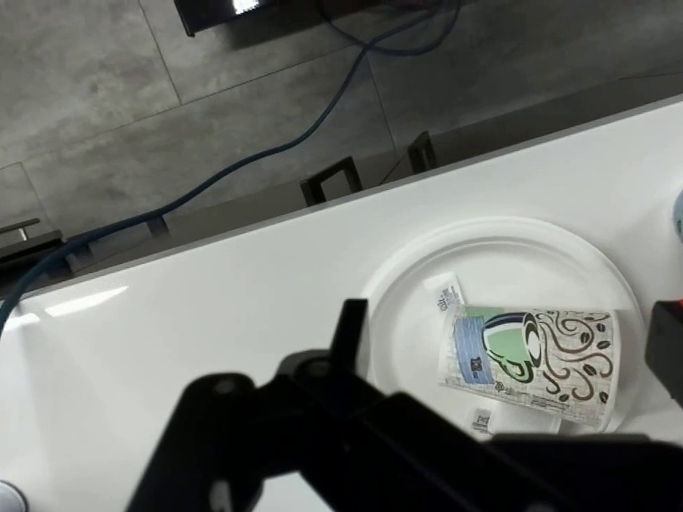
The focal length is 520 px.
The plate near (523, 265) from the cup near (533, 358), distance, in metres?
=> 0.08 m
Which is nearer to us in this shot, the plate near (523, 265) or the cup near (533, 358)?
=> the cup
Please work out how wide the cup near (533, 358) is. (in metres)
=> 0.07 m
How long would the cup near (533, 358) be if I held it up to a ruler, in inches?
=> 4 in
